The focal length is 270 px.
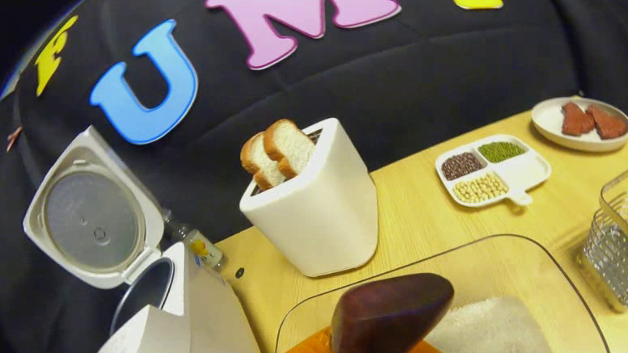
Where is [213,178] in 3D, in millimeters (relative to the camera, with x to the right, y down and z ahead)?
(-249, -3, 611)

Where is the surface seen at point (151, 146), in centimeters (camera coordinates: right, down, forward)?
(-41.9, -10.3, 56.5)

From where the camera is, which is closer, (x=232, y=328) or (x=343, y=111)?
(x=232, y=328)

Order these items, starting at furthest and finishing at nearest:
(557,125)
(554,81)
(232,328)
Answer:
1. (554,81)
2. (557,125)
3. (232,328)

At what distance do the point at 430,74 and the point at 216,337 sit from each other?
0.630 metres

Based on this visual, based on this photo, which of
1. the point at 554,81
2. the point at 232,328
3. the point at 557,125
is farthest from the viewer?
the point at 554,81

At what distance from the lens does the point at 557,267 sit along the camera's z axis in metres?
0.153

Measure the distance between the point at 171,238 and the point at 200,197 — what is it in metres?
0.203

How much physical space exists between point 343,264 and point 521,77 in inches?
26.61

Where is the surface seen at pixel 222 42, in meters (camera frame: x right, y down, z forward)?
(-0.211, -0.336, 0.467)

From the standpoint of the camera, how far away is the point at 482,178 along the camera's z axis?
312 millimetres

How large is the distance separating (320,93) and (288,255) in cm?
37.8

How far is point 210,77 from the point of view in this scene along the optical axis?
1.654 feet

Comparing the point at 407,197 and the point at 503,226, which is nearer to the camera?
the point at 503,226

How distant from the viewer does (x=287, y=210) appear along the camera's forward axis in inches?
10.77

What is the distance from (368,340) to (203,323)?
0.689 feet

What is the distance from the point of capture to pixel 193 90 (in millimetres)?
513

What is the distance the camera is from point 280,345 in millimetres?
268

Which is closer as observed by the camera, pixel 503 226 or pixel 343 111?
pixel 503 226

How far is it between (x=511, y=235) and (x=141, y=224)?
1.637ft

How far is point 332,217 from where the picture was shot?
27.7 centimetres

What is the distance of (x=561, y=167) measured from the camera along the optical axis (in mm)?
244

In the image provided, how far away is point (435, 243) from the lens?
281mm
